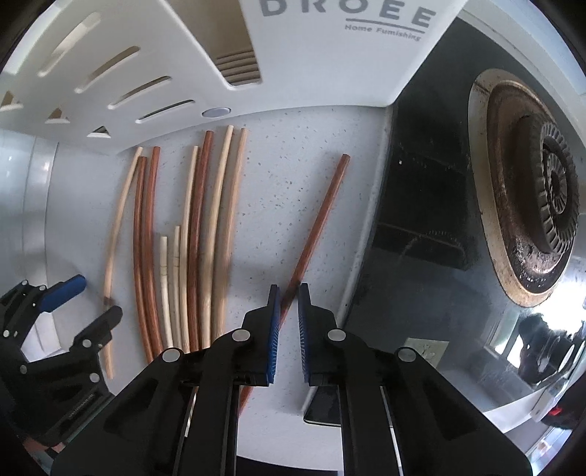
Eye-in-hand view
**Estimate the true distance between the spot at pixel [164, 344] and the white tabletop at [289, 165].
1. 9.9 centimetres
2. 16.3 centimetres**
2.

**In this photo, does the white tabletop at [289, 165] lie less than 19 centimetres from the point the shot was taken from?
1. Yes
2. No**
1.

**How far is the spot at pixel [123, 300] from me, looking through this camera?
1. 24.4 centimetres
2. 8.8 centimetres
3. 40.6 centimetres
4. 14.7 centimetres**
4.

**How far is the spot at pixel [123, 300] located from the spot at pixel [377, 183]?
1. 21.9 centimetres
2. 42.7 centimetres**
1.

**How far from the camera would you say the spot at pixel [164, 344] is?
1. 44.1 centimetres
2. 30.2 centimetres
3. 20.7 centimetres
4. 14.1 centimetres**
4.

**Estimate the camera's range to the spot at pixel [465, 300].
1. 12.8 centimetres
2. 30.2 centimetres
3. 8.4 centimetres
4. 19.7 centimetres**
1.

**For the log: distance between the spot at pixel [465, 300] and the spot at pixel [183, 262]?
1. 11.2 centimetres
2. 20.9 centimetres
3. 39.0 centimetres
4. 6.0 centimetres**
2.

